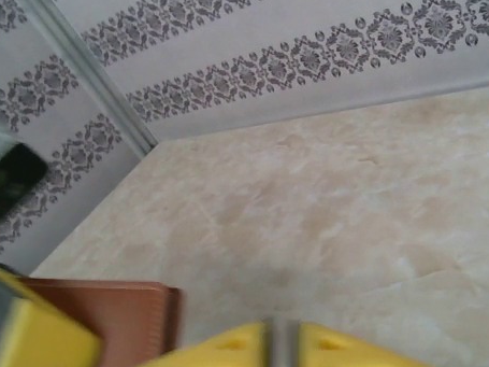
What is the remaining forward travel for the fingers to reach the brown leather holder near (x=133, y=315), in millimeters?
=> About 78 mm.
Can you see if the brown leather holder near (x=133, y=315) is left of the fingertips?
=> Yes
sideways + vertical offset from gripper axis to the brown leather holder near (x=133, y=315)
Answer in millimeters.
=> 67 mm to the left and 65 mm down.
